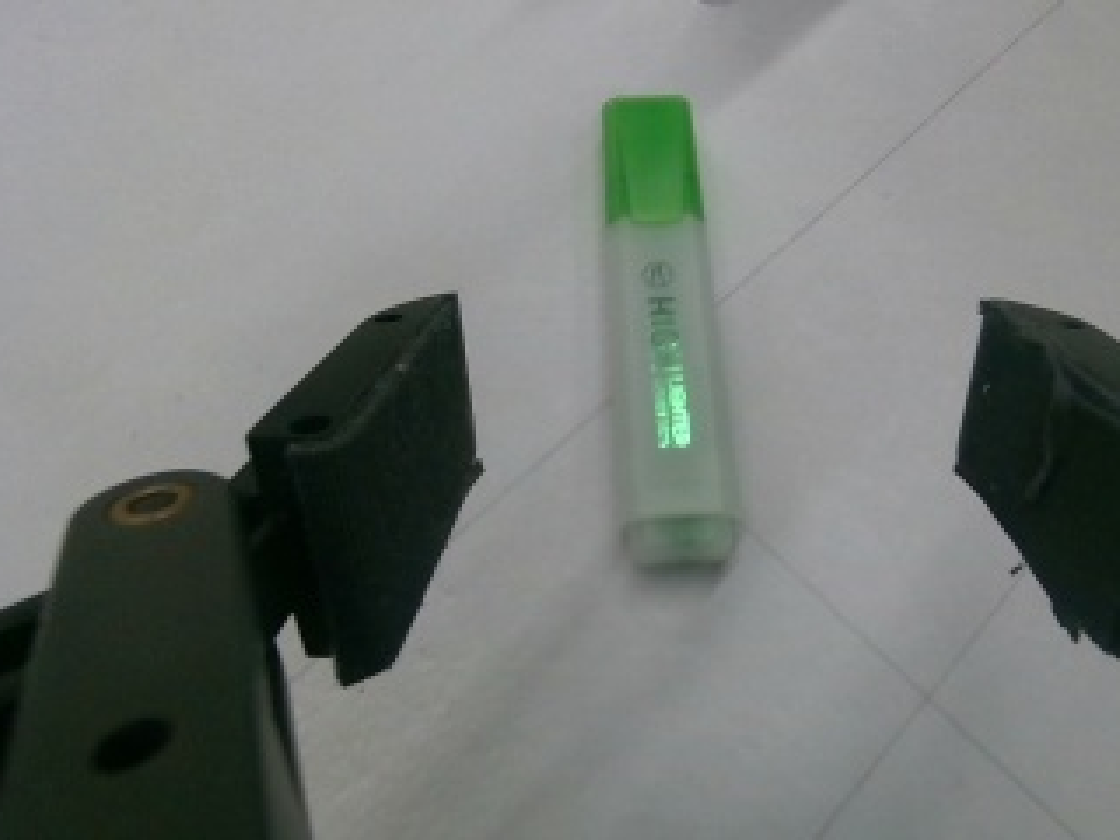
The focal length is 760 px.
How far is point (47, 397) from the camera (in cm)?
17.2
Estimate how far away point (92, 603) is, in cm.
6.1
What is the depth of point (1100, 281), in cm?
19.5
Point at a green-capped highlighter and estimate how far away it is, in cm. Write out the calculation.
Position in the image: (677, 467)
Edge pixels: (619, 334), (713, 327)
Span in the image = sqrt((713 - 619)^2 + (334 - 327)^2) = 94 px
Actual span: about 2.1 cm
Depth = focal length * actual span / span in the image = 760 * 2.1 / 94 = 17.0 cm
